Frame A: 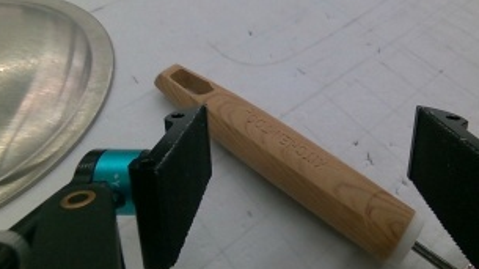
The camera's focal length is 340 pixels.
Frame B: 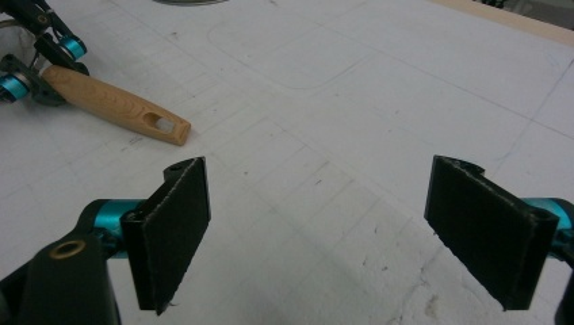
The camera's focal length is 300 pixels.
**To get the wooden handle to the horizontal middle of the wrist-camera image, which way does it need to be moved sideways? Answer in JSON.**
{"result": "right"}

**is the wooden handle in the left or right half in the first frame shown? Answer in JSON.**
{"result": "right"}

